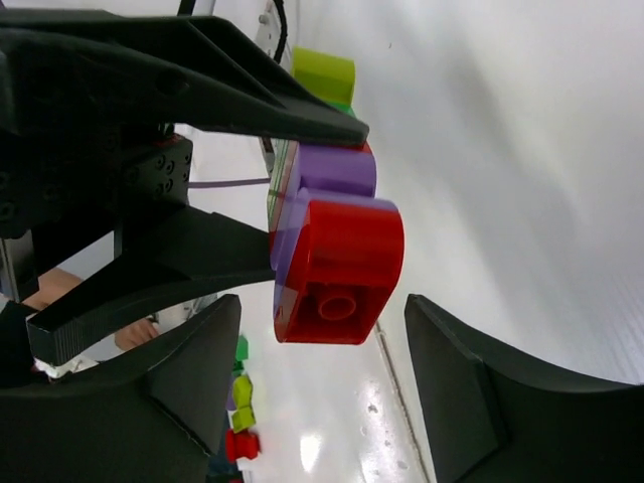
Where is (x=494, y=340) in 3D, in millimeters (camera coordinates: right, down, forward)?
(41, 24, 99)

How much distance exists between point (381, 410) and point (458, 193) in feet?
0.68

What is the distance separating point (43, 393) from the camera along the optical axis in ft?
0.20

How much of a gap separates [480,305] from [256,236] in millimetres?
154

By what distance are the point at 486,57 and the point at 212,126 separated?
0.622 feet

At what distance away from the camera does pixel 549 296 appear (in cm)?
21.8

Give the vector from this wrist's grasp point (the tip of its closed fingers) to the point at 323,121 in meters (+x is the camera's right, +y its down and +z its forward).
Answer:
(0.001, -0.069, 0.001)

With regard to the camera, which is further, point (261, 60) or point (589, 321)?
point (589, 321)

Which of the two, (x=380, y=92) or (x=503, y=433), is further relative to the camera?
(x=380, y=92)

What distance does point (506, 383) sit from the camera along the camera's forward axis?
6.9 centimetres

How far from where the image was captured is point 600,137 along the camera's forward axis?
19.0cm

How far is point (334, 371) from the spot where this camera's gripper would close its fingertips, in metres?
0.30

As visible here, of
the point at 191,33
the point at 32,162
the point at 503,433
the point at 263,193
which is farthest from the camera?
the point at 263,193

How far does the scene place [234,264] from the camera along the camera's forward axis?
0.18 meters

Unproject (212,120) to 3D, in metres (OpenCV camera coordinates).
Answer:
(-0.038, -0.041, 0.129)

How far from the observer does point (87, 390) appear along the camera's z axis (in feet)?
0.21

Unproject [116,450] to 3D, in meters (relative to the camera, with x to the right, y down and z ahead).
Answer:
(-0.034, 0.032, 0.062)

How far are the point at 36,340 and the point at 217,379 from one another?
70mm

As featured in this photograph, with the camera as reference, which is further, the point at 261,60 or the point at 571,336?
the point at 571,336

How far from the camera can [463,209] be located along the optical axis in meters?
0.27

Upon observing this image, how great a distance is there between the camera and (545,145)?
21.3 cm

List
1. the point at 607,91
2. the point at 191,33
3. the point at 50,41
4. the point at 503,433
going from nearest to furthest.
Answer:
the point at 503,433
the point at 50,41
the point at 191,33
the point at 607,91

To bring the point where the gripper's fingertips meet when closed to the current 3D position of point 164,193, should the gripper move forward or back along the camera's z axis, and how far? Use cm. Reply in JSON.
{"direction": "forward", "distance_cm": 3.8}

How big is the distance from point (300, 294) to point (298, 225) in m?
0.02

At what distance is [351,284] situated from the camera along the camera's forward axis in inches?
5.10

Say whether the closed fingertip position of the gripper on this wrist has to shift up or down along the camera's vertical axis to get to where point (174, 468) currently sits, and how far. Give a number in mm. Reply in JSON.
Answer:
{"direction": "down", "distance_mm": 27}

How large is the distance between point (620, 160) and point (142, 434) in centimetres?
21.7
